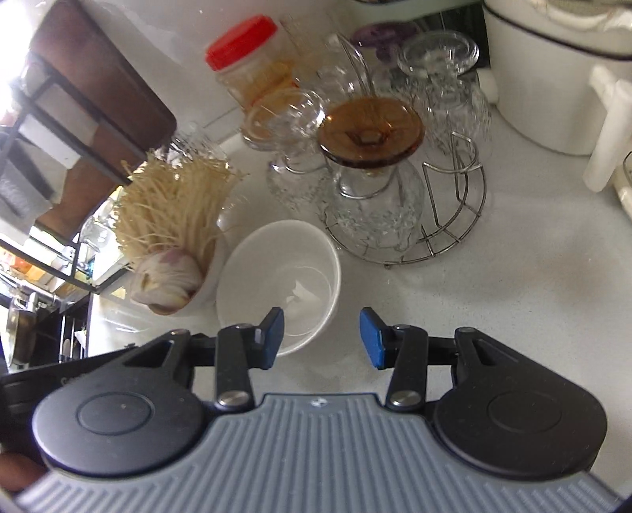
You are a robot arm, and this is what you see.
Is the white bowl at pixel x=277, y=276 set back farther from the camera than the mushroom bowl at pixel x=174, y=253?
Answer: yes
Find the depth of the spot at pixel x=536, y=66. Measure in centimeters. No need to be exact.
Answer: 16 cm
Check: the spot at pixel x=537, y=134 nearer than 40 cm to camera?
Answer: yes
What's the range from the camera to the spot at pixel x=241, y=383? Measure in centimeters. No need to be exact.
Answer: 6 cm
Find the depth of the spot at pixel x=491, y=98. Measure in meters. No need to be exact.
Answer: 0.25 m
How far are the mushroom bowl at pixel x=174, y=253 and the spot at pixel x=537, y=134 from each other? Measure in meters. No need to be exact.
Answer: 0.37 m
